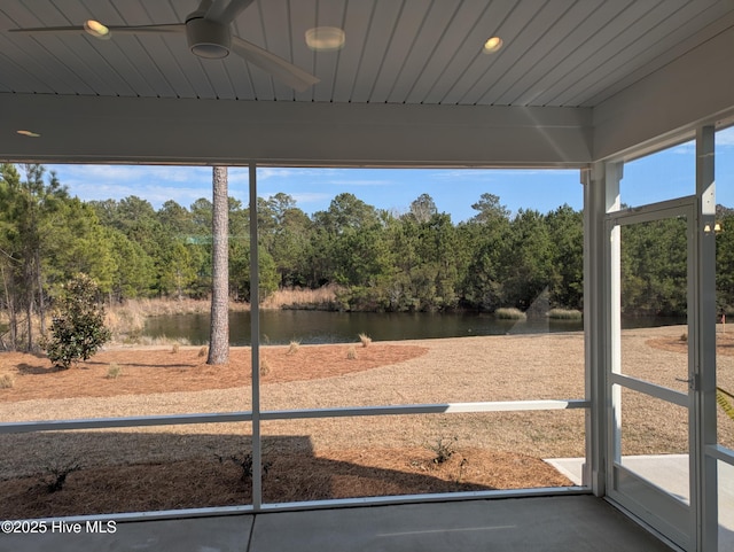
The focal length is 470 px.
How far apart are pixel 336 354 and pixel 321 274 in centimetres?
63

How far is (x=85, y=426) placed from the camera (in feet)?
10.9

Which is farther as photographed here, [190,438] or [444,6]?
[190,438]

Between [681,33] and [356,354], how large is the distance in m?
2.83

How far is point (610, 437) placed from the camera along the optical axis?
3502 mm

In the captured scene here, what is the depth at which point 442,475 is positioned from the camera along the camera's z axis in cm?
372

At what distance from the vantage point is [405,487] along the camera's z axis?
362cm

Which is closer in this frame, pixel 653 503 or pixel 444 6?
pixel 444 6

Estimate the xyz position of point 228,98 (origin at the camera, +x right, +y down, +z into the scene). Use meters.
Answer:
(-0.94, -1.21, 3.23)

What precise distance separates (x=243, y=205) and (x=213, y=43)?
1.91 metres

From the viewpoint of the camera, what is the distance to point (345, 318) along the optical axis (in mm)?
3709

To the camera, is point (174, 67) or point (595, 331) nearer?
point (174, 67)

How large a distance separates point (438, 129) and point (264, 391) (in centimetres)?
236

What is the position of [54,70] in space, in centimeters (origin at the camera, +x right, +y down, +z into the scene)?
(-181, -119, 274)

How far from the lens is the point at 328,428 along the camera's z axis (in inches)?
149

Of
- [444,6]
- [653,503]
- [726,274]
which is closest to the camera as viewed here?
[444,6]

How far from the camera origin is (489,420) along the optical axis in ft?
12.4

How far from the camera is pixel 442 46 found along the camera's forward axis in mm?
2451

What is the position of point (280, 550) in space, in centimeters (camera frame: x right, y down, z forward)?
(-53, 166, 287)

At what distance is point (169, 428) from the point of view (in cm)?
360

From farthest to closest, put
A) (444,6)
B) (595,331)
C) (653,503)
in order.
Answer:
1. (595,331)
2. (653,503)
3. (444,6)

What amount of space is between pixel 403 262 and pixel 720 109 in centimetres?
217

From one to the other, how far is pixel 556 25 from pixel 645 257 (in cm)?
170
